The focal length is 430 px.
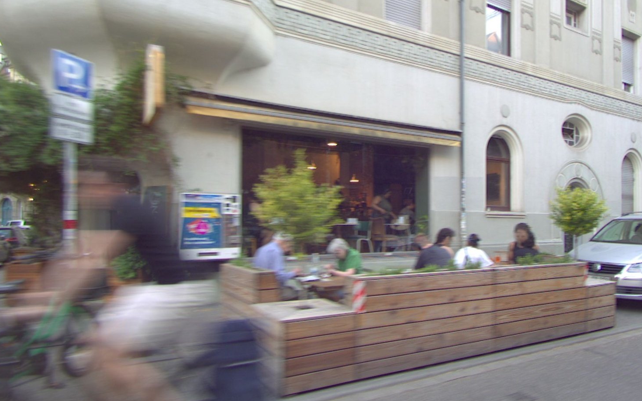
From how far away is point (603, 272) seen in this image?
6.89 meters

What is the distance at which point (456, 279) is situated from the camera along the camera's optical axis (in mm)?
4391

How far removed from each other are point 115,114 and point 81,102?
1.57 m

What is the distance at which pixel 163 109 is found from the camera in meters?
7.04

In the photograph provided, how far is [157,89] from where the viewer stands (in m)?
5.83

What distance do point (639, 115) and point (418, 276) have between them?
14.1 m

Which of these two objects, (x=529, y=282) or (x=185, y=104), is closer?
(x=529, y=282)

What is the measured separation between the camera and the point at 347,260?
18.2ft

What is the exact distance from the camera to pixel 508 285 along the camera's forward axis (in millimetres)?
4730

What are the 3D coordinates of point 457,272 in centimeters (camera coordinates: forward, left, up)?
(440, -144, -72)

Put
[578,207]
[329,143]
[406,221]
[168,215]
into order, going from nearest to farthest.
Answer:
[168,215], [578,207], [406,221], [329,143]

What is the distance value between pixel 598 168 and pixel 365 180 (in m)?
7.16

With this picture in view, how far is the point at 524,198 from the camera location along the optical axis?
11000 millimetres

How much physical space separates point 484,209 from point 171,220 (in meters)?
9.30

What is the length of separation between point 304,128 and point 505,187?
6035mm

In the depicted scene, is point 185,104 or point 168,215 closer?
point 168,215

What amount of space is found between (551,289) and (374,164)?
388 inches

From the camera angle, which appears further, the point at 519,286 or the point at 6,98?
the point at 6,98

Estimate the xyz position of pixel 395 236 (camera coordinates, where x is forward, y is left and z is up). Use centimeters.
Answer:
(921, -164, -76)

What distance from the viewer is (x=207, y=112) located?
7.37 meters

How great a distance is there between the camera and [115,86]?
21.2ft

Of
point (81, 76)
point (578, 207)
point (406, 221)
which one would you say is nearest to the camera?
point (81, 76)

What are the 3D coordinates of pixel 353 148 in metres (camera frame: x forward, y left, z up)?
(14.28, -1.10, 1.65)
